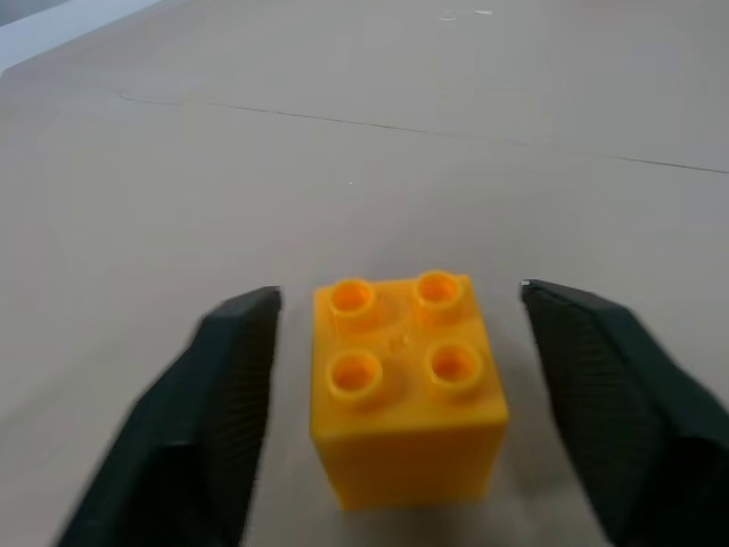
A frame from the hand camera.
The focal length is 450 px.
**Question:** Camera-to-yellow-orange cube seen at (406, 386) range (inches)?
**Answer:** 3.0 inches

**Question:** Work out how far the spot at (365, 374) is from the camera's viewpoint. (Unit: inches)
**Answer:** 3.0 inches

**Question:** Estimate the real-world distance between the spot at (333, 372) and the yellow-orange cube seen at (406, 386). (Unit: inches)
**Answer:** 0.5 inches

**Question:** What's the length of the vector from the spot at (508, 496) to the spot at (480, 401) (inches)?
**Answer:** 1.2 inches

**Question:** Where along the depth axis is the spot at (381, 370), counting from the camera (inches)?
**Answer:** 2.9 inches

**Question:** How far away does the spot at (480, 401) sit from the point where this was shot (inches)?
**Answer:** 2.9 inches

